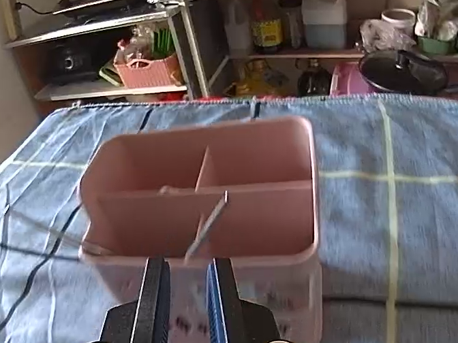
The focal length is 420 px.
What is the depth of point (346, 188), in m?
0.399
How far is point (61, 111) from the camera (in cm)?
72.7
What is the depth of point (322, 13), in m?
1.375
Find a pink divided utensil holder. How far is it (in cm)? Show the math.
Pixel: (255, 226)
Edges: (82, 252), (318, 230)
Apparent span = √((318 - 82)² + (252 - 230)²) = 237 px
True span ≈ 15.0 cm
Depth = focal length × true span / apparent span = 420 × 15.0 / 237 = 26.6 cm
